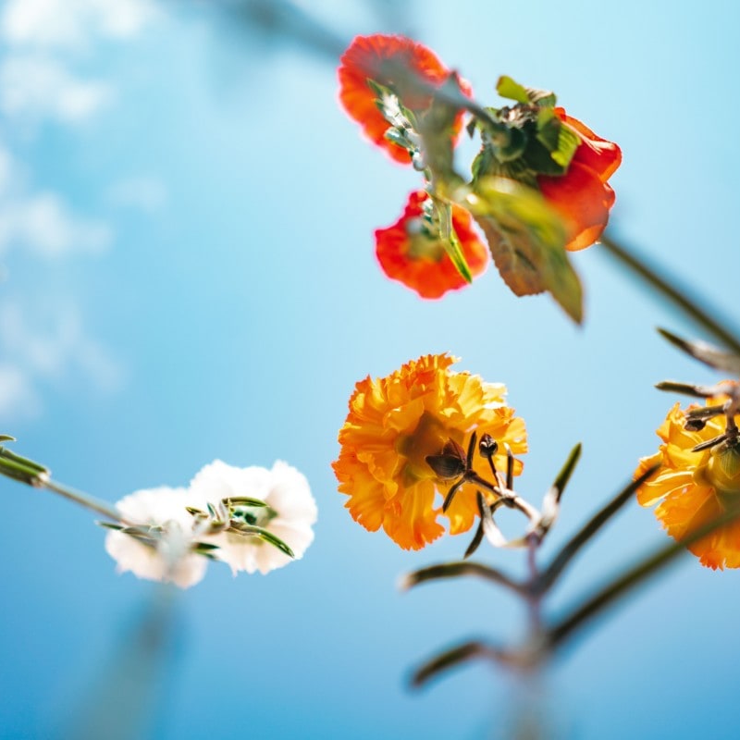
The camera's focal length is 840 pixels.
Query: What's the z-distance of the orange-yellow carnation at (412, 438) from the camera? No need to be exact.
Result: ~26cm
Query: What's the z-distance of pixel (696, 486) from the camera? No need to be exact.
Result: ~25cm
Query: What's the z-distance of pixel (582, 178) from the camera? No need to be exact.
Result: ~22cm
